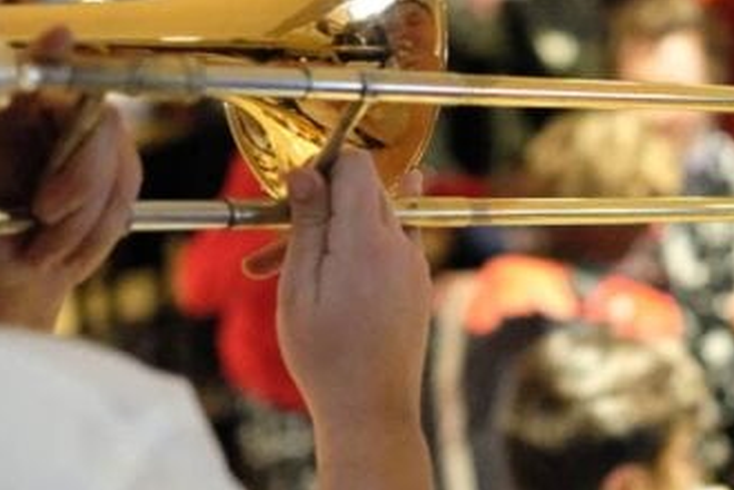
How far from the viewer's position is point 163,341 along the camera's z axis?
3474 mm

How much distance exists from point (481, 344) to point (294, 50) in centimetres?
143

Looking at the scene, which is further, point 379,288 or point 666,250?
point 666,250

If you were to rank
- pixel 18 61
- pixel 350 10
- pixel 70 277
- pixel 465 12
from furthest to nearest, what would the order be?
pixel 465 12 → pixel 350 10 → pixel 70 277 → pixel 18 61

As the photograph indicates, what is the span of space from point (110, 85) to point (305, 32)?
0.29 m

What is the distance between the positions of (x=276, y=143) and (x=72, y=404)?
543 mm

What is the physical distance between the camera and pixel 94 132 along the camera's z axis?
880mm

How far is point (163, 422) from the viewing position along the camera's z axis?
23.8 inches

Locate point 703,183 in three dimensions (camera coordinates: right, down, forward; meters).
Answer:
(0.48, -0.09, 2.60)

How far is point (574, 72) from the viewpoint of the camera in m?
3.20

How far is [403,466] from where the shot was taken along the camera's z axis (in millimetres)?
847

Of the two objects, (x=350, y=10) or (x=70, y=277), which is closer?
(x=70, y=277)

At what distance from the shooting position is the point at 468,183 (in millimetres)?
2765

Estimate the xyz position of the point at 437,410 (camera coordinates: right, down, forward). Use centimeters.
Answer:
(9, 22, 251)

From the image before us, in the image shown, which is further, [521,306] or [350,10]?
[521,306]

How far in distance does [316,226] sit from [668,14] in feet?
6.69

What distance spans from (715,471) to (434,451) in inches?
17.7

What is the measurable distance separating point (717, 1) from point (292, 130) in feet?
7.55

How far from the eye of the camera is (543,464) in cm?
166

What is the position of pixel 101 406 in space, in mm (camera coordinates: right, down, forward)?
(-85, 52, 599)

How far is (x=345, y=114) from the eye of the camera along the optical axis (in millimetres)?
903

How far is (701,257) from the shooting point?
2480 mm

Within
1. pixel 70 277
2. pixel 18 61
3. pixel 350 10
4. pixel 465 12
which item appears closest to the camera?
pixel 18 61
